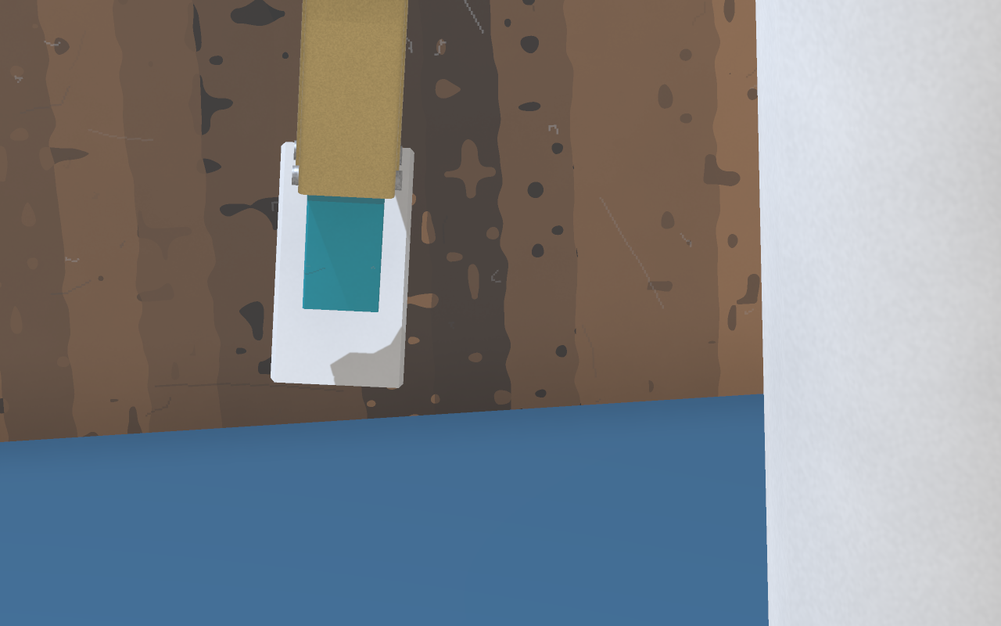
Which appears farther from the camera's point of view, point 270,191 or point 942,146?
point 270,191

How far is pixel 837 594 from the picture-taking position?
1.120ft

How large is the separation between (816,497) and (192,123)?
3.036 ft

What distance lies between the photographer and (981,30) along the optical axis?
0.31 m

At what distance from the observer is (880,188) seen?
321 mm

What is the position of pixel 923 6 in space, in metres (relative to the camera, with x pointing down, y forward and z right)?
(-0.029, 0.313, 0.040)

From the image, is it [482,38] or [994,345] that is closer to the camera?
[994,345]

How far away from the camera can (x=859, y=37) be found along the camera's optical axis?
0.32 m

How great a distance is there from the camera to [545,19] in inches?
49.07

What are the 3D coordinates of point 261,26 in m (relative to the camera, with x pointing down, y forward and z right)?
(-0.108, 1.238, -0.090)

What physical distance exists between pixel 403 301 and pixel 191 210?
1.571 feet

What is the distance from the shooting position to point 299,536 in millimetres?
1197

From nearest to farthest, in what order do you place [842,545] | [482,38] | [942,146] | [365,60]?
[942,146] < [842,545] < [365,60] < [482,38]

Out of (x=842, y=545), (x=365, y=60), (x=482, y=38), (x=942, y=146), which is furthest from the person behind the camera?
(x=482, y=38)

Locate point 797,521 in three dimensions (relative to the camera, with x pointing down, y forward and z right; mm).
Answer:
(22, 345, 31)

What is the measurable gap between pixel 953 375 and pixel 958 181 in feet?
0.07

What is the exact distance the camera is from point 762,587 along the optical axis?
114.3 cm

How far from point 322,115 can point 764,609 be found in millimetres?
438

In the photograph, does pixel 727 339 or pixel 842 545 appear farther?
pixel 727 339

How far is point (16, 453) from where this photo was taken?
127.8 centimetres

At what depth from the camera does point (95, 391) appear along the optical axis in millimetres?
1285

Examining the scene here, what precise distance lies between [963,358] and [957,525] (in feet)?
0.06

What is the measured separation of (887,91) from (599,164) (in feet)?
3.12
